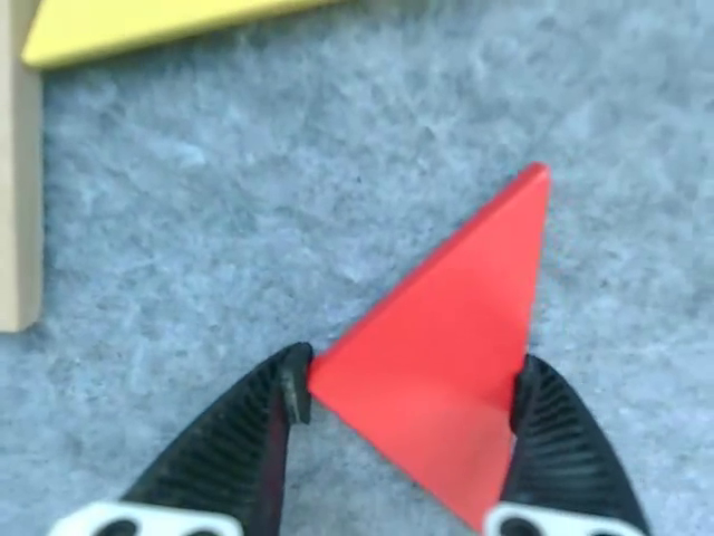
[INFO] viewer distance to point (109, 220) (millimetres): 108
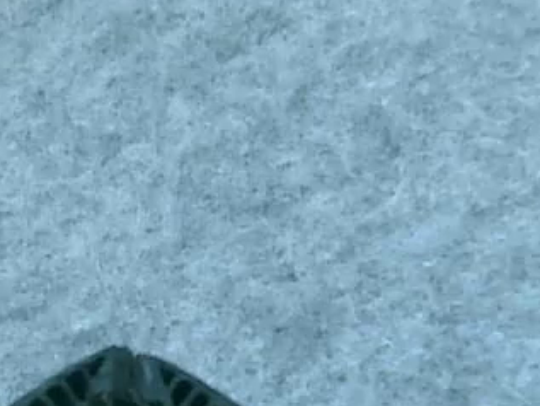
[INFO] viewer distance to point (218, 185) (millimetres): 176
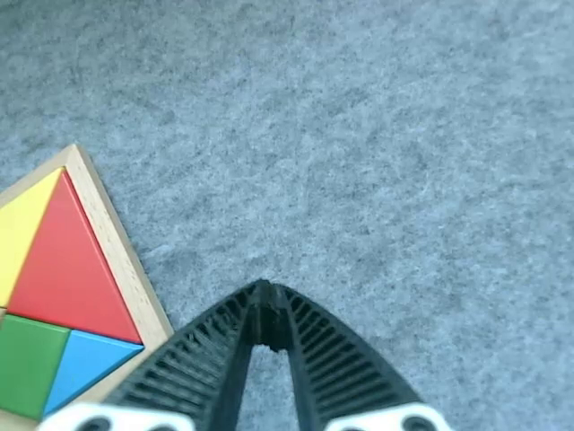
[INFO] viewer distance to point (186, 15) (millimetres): 228
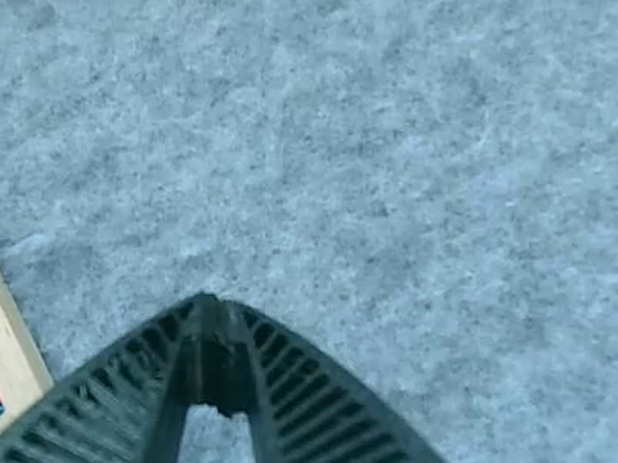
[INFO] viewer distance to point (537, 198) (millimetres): 158
